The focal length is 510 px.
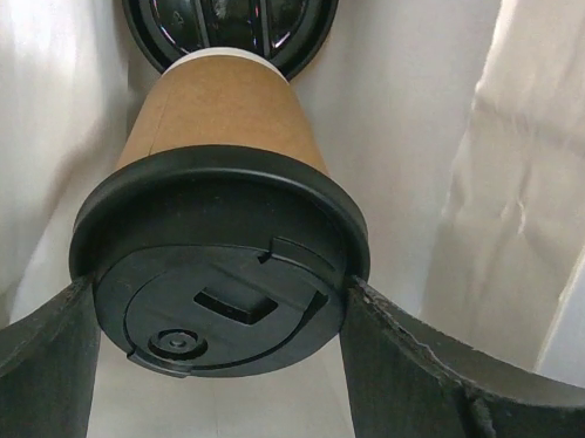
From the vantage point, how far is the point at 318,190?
0.13 metres

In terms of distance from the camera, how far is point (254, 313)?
0.14 m

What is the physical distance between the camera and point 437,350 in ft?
0.31

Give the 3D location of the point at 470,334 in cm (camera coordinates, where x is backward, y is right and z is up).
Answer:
(-29.1, 9.6, -6.4)

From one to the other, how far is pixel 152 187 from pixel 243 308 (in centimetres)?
4.1

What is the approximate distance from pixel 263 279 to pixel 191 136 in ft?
0.14

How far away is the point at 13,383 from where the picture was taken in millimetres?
78

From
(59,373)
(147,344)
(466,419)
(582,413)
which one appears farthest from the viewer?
(147,344)

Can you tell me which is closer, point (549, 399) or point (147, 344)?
point (549, 399)

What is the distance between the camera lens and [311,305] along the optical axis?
136 millimetres

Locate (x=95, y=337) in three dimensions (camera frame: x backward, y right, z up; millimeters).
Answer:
(-130, -53, -32)

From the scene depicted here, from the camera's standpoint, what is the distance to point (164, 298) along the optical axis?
5.15 inches

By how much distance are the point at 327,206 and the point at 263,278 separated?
0.084ft

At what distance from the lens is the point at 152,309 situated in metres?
0.13

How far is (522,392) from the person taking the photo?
0.07 metres

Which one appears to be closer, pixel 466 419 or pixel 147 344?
pixel 466 419

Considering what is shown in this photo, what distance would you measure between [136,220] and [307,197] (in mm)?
44

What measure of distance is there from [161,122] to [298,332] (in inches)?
2.94

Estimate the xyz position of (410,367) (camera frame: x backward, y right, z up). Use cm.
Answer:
(-9.4, 2.1, -2.7)

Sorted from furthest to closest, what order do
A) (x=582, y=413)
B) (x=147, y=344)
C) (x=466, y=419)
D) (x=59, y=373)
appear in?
(x=147, y=344) > (x=59, y=373) > (x=466, y=419) > (x=582, y=413)

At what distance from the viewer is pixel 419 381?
9.0cm

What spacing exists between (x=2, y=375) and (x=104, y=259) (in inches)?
2.16
